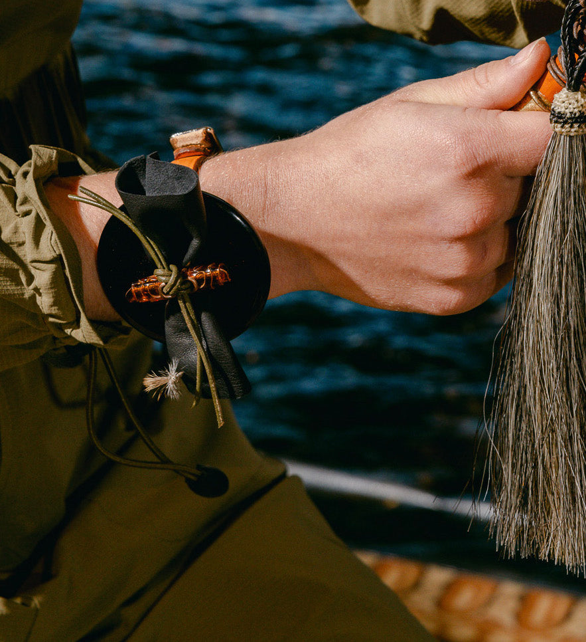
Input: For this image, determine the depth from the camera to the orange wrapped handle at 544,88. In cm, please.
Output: The estimated depth of the orange wrapped handle at 544,88 from the camera is 38.4 centimeters.
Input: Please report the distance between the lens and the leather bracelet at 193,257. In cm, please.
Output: The camera is separated from the leather bracelet at 193,257 by 39.3 centimeters.
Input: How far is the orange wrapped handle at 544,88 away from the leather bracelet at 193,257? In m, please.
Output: The vector from the orange wrapped handle at 544,88 to the leather bracelet at 193,257 has a length of 0.149 meters.
